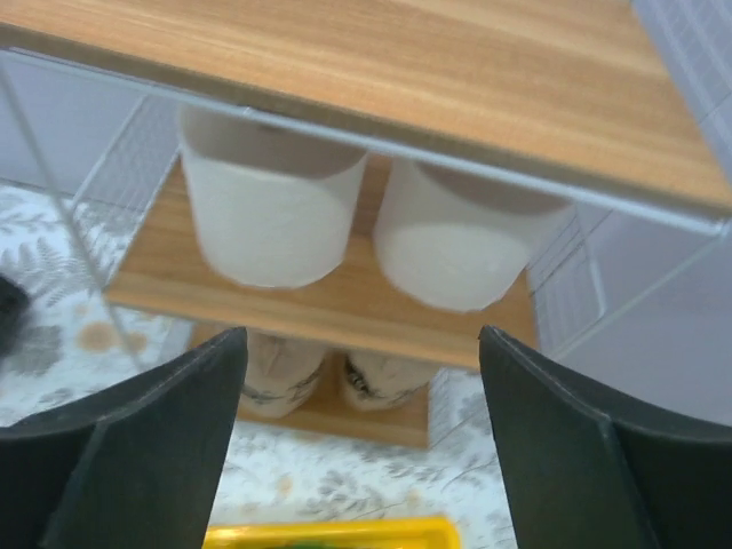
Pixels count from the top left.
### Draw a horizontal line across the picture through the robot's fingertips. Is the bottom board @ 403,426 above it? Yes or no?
no

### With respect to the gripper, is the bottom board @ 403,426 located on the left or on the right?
right

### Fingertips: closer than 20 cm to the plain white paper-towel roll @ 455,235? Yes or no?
yes

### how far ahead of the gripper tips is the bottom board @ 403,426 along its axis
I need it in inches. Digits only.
5

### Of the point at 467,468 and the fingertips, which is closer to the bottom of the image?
the point at 467,468

